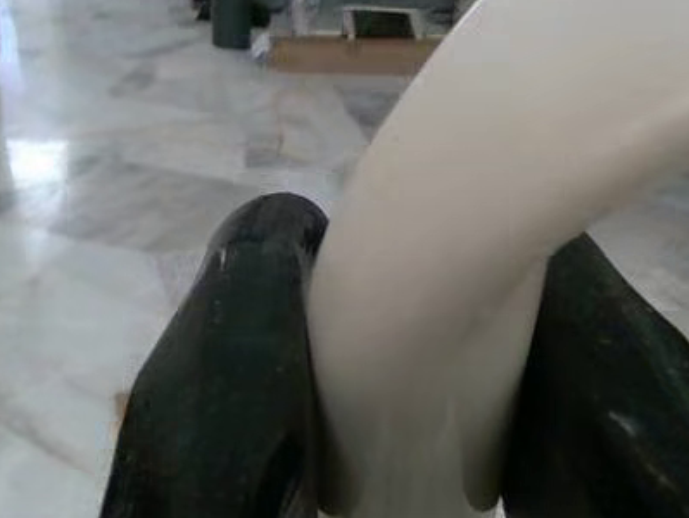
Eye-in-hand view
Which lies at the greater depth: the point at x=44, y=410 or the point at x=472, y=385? The point at x=44, y=410 is the farther one.
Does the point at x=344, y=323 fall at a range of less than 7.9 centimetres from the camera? Yes.
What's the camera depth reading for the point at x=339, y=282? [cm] It's 6.2 centimetres away.
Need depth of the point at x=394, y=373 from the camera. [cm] I'd estimate 6.1 centimetres.
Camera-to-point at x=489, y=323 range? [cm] Its depth is about 6.0 centimetres.
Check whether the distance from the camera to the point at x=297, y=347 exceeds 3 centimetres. Yes.
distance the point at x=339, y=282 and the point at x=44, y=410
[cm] About 107.9 centimetres apart.
